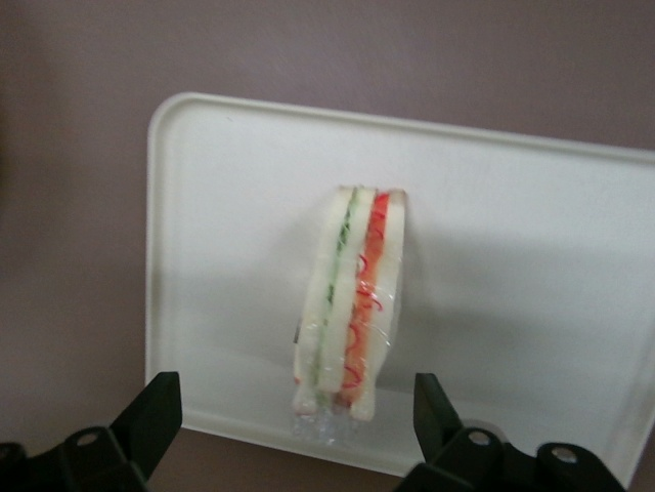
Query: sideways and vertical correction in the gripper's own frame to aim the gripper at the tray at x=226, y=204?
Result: left by 6.3 centimeters; up by 6.4 centimeters
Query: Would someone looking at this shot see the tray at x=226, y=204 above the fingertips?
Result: yes
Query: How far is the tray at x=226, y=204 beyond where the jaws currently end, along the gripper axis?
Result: 14.1 centimeters
